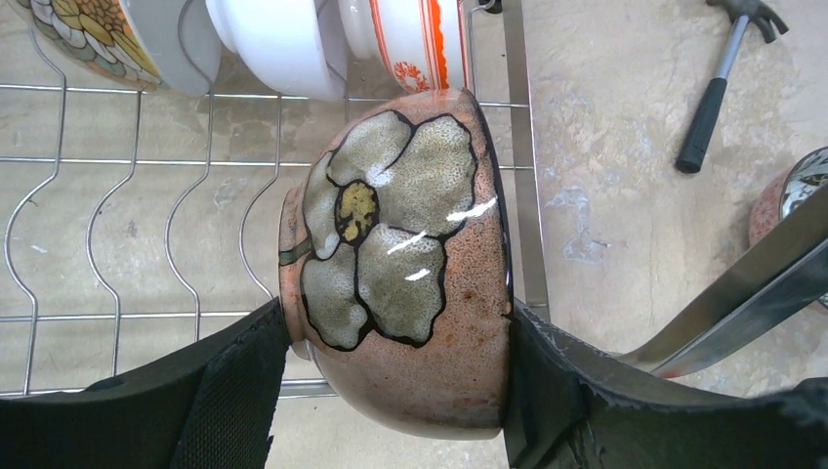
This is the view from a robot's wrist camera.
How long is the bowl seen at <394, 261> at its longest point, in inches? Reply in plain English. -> The longest visible dimension of the bowl seen at <394, 261> is 3.9 inches.
